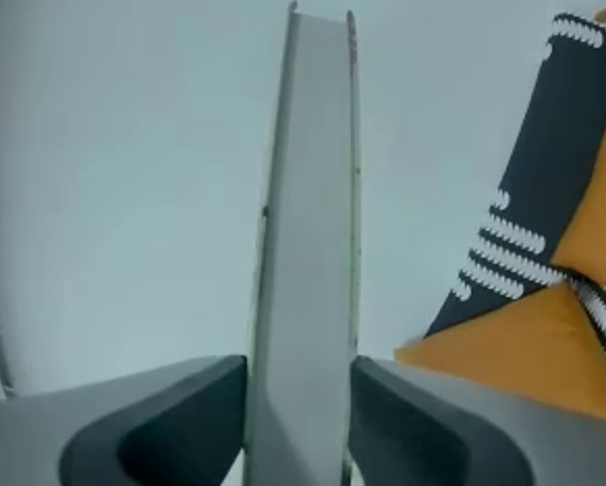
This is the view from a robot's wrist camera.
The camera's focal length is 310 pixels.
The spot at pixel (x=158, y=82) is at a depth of 451 mm.
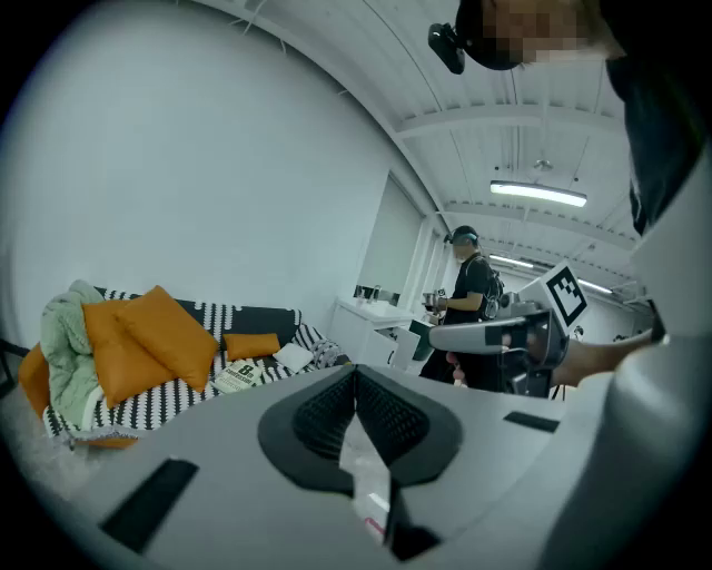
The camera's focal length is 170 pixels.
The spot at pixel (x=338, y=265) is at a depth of 1654 mm.
